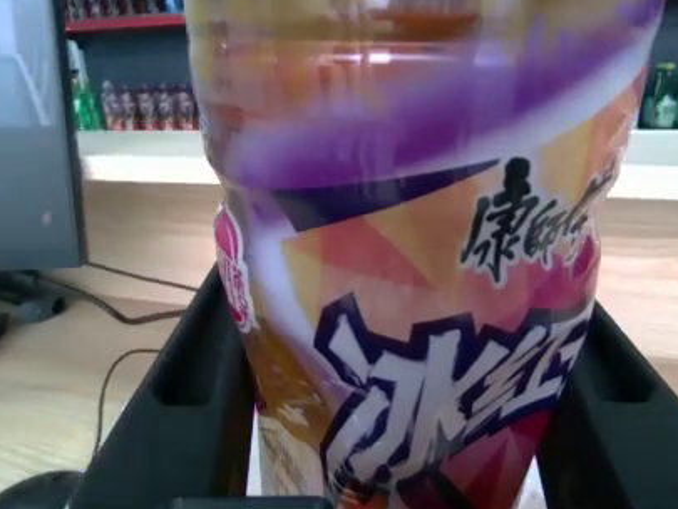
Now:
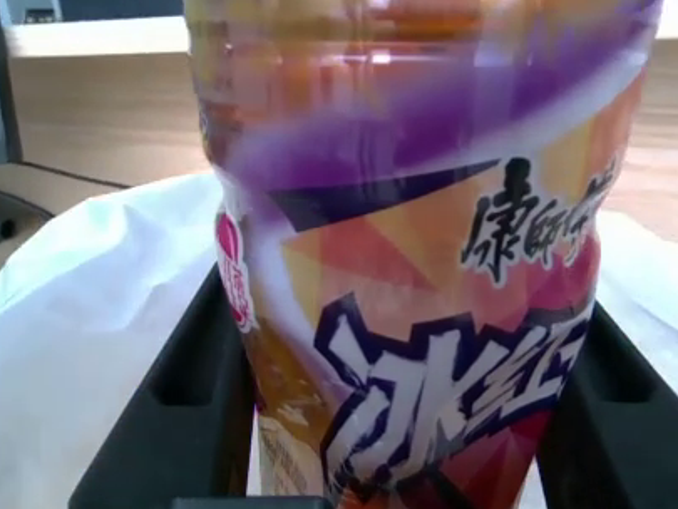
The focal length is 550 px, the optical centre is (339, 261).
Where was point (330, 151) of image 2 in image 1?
on the gripper
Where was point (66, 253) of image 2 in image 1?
hidden
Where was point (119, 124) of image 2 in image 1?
[160, 218]
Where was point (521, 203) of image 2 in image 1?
on the gripper
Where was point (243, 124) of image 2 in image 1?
on the gripper
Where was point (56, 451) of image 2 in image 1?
out of view
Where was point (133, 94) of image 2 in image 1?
[174, 195]
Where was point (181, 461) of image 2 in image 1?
on the gripper
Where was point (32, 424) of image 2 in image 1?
hidden
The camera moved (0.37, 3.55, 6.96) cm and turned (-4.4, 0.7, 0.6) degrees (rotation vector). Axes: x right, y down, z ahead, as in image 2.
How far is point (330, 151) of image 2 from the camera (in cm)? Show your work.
Match in image 1: it moves with the camera, so can't triangulate
Depth ≈ 5.8 cm
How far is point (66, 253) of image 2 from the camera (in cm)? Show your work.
Match in image 1: hidden, so can't triangulate
Depth ≈ 12.8 cm
